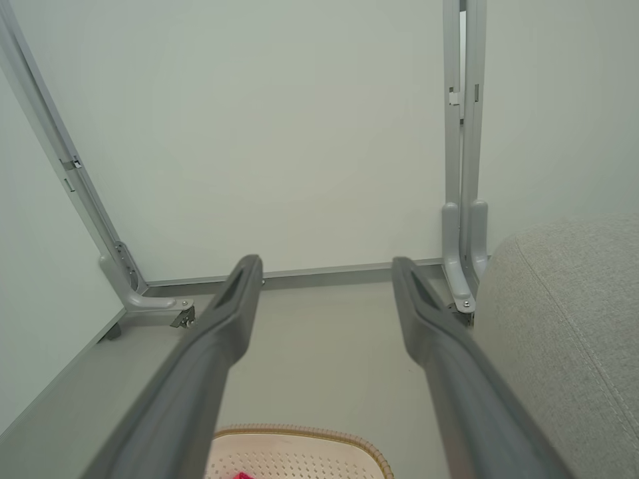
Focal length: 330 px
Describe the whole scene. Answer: Two grey gripper fingers reach into view over a plain grey floor, with a pale, perforated basket partly visible at the bottom. White panels in metal frames with casters stand behind and to the left. A rounded piece of furniture covered in grey fabric fills the right side.
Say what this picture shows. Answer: It shows a gripper's view of a basket on a grey floor, surrounded by white partition panels and a grey upholstered piece of furniture.
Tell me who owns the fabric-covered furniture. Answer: Can't tell from the photo.
From the camera, how far is the seat near (608,320)? Answer in centimetres. Number only. Answer: 28.5
